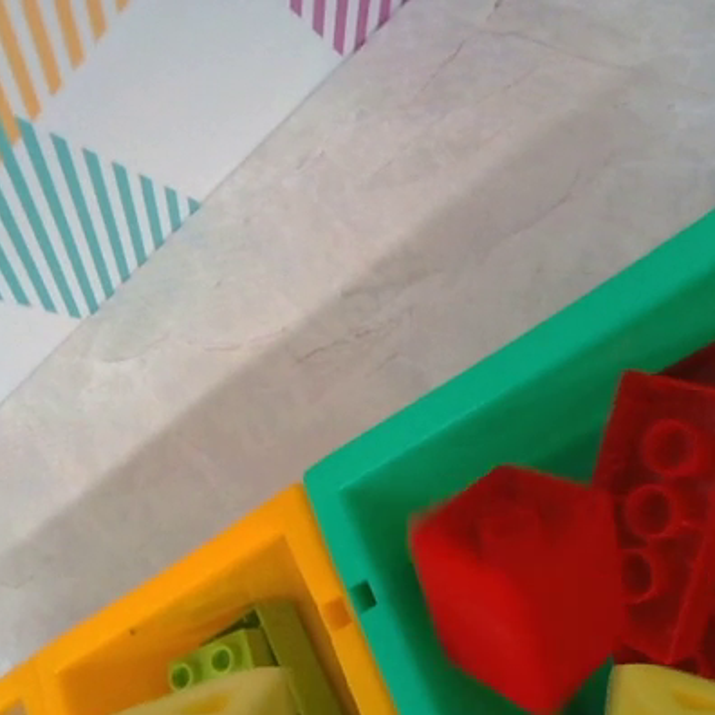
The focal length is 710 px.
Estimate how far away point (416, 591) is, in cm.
17.3
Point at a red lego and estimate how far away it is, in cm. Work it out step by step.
Location: (677, 450)
Opposite edges: (623, 640), (698, 386)
Apparent span = sqrt((698 - 623)^2 + (640 - 386)^2) = 265 px
Physical span: about 6.4 cm
Distance = focal length * physical span / apparent span = 710 * 6.4 / 265 = 17.1 cm
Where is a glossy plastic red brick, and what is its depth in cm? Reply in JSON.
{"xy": [517, 558], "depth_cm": 14.6}
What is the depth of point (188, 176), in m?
0.294
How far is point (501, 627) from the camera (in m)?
0.147
